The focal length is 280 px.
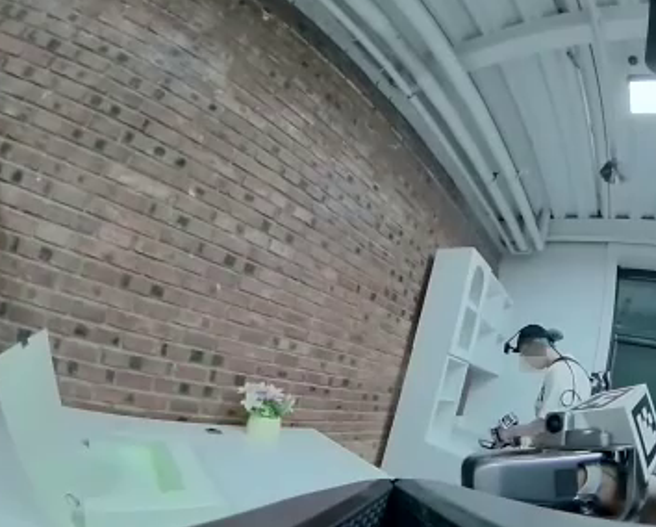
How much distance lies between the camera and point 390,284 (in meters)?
1.556

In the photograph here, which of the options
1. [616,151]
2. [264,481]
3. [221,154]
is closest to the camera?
[264,481]

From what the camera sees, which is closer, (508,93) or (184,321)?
(184,321)

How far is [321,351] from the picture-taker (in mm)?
1253

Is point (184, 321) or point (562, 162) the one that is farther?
point (562, 162)

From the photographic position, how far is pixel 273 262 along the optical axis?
45.23 inches

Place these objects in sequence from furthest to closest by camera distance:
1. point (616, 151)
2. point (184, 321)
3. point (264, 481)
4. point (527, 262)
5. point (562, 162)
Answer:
point (527, 262)
point (562, 162)
point (616, 151)
point (184, 321)
point (264, 481)

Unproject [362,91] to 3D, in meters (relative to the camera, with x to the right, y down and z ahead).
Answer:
(0.146, -0.931, 1.480)

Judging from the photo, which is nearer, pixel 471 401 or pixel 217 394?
pixel 217 394

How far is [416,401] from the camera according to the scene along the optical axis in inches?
54.28

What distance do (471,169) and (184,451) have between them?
218.4 cm

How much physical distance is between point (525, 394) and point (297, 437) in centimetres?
183.4

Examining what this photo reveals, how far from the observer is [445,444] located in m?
1.201

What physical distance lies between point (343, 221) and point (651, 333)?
9.136 ft

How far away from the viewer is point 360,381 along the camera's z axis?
1386 mm

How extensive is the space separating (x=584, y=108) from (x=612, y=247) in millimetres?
1362

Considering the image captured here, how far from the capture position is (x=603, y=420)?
12.6 centimetres

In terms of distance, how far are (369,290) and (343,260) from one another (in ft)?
0.747

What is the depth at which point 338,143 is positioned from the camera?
4.508ft

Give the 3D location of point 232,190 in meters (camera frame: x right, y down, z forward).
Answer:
(-0.349, -0.273, 1.068)

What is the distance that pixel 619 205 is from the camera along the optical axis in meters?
1.672

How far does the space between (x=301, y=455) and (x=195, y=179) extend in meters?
1.010

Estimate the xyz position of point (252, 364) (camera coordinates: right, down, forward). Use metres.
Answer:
(-0.305, 0.380, 1.057)
